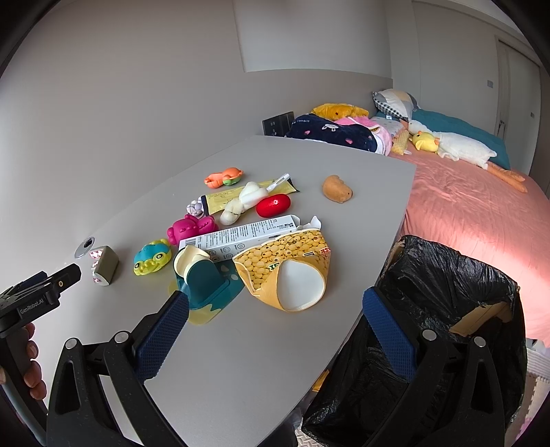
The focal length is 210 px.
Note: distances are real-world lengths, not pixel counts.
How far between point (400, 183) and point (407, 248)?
11.8cm

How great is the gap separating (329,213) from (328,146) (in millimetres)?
267

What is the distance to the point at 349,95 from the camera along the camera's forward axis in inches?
41.45

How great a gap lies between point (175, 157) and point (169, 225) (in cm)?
24.2

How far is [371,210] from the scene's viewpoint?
10.98 inches

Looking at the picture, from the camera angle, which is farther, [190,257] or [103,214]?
[103,214]

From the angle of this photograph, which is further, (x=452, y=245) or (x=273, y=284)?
(x=452, y=245)

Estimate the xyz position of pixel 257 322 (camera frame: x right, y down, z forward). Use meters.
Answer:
(-0.017, 0.083, 0.180)

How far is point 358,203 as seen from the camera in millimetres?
295

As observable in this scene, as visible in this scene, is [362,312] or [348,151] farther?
[348,151]

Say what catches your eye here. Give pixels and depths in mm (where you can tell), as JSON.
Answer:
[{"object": "cream cup", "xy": [202, 278], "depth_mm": 192}, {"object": "empty yellow corn snack bag", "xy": [288, 271], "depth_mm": 167}, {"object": "white carton box", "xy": [240, 235], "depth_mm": 232}, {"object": "black bag", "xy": [429, 326]}, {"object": "yellow packet", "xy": [237, 197], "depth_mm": 281}, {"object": "pink bed", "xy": [481, 213]}]

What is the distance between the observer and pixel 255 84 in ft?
1.78

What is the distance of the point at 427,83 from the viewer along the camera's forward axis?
5.191 feet

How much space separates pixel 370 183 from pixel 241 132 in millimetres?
434

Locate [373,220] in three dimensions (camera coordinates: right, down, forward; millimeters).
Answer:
(131, -16, 263)

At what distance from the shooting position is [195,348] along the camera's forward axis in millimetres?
163

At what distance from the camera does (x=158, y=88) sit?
0.34 meters

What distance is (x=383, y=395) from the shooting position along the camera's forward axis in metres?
0.18
